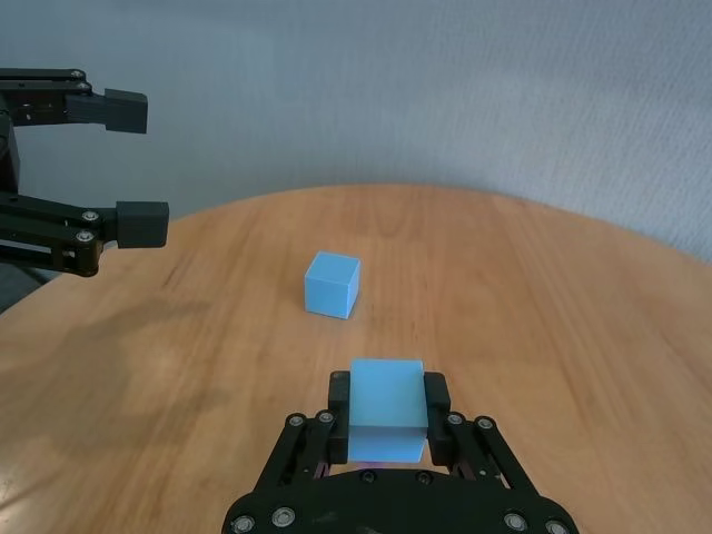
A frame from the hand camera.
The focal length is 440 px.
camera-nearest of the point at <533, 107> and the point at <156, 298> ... The point at <156, 298>
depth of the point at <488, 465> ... 12 centimeters
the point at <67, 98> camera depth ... 19 centimeters
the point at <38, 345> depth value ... 26 centimeters
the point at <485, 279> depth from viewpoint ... 34 centimeters
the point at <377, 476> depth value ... 10 centimeters
